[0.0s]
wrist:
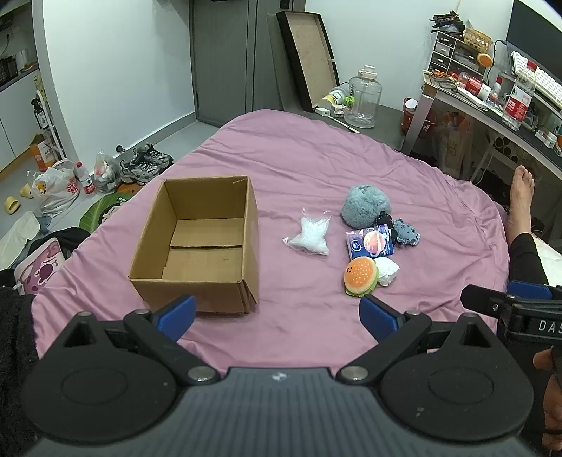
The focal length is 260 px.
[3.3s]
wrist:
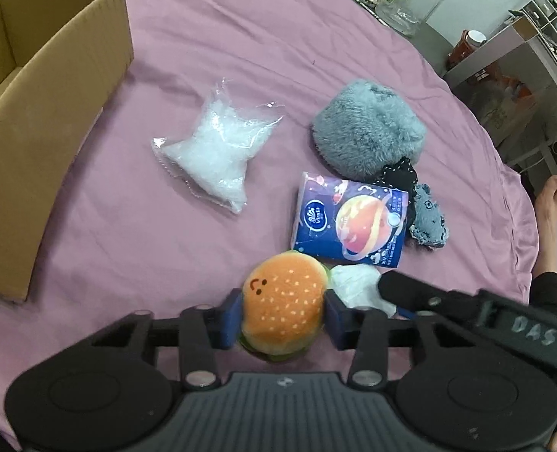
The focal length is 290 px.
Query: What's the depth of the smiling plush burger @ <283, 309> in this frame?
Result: About 126 millimeters
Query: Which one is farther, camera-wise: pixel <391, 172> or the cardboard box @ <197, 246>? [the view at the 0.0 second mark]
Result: Pixel <391, 172>
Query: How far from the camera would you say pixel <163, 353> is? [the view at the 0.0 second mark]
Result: About 66 millimeters
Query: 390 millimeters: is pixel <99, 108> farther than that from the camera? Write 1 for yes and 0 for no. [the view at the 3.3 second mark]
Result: 0
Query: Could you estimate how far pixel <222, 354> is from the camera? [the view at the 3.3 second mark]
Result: About 148 millimeters
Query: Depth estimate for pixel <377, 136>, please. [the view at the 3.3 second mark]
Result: About 183 millimeters
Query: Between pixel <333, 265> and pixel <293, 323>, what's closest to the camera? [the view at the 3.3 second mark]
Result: Pixel <293, 323>
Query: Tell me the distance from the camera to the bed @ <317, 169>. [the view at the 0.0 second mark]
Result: About 600 millimeters
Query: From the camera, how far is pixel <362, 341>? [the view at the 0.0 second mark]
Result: About 334 millimeters
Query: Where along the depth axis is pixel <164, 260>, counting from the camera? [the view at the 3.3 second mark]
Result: About 161 millimeters
